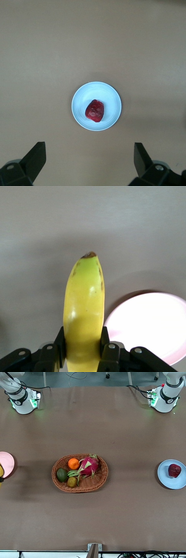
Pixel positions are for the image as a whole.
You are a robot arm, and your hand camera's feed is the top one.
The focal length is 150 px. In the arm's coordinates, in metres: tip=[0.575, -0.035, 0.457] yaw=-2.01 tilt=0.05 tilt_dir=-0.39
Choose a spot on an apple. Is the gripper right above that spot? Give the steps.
Apple: pixel (95, 110)
Spot straight below the gripper: (97, 107)
Offset right in the image ~ -0.007 m
Offset up in the image ~ -0.009 m
Image right, in the arm's axes = (cos(yaw), sin(yaw)) = (cos(-2.01), sin(-2.01)) = (-0.425, -0.905)
Image up, in the arm's axes = (-sin(yaw), cos(yaw)) = (0.905, -0.425)
Move = offset right * image right + offset up * image up = -0.007 * (-0.425, -0.905) + (-0.009) * (0.905, -0.425) = (-0.005, 0.010) m
Goal = tip + move = (0.575, -0.035) + (-0.005, 0.010) = (0.570, -0.025) m
Distance to move = sqrt((-0.005)**2 + 0.010**2) = 0.011 m
Lined up (within 0.02 m)? 0.011 < 0.02, so yes
